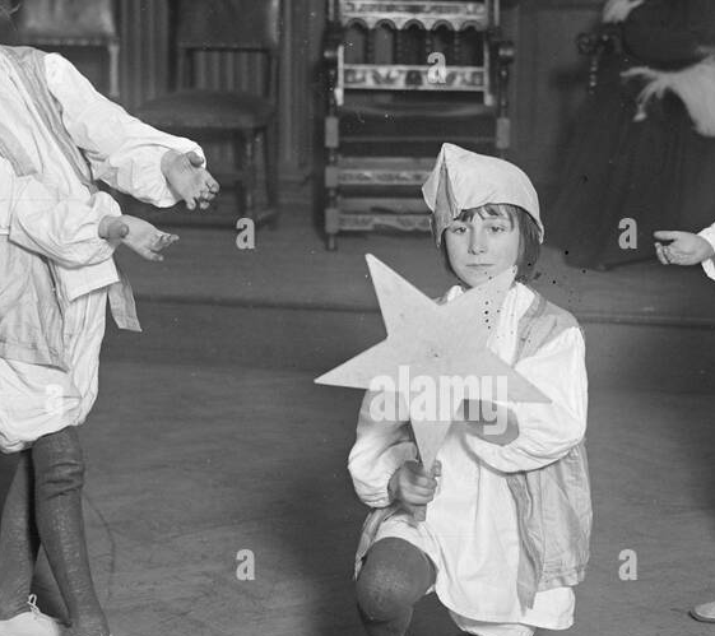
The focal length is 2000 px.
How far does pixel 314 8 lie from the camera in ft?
24.6

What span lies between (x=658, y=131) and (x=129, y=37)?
2.29 metres

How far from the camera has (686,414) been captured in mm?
5533

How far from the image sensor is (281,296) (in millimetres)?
6018

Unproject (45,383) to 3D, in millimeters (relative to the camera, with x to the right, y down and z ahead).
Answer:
(-532, 112, 3431)

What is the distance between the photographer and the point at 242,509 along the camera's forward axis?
465 centimetres

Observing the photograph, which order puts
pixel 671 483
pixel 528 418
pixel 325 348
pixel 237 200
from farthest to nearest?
pixel 237 200
pixel 325 348
pixel 671 483
pixel 528 418

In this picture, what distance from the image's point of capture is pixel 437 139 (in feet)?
22.6

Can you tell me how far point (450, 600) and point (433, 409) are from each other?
0.40 m

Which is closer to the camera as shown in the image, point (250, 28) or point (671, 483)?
point (671, 483)

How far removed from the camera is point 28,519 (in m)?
3.66

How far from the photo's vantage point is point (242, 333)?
6051mm

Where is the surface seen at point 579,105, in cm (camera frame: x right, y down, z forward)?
(84, -80, 761)

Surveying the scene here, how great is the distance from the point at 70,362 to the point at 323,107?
12.2 feet

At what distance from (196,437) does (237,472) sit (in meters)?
0.36

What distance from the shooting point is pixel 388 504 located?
10.7 feet

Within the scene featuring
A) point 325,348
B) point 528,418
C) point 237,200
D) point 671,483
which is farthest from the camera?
point 237,200

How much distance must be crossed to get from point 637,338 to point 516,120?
214cm

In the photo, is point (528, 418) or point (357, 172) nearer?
point (528, 418)

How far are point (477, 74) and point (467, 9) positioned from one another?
0.26m

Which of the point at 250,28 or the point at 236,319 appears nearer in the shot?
the point at 236,319

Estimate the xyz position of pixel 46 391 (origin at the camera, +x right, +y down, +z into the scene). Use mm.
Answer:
(-531, 127, 3432)

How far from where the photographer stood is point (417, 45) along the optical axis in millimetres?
7463
